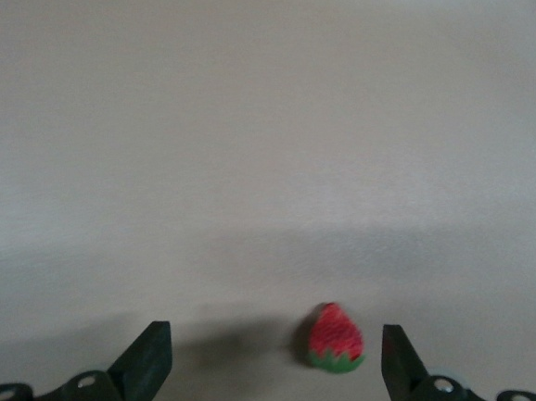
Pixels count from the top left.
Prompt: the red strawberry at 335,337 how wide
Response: Around 28 millimeters.

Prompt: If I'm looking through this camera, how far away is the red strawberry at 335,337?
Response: Around 194 millimeters.

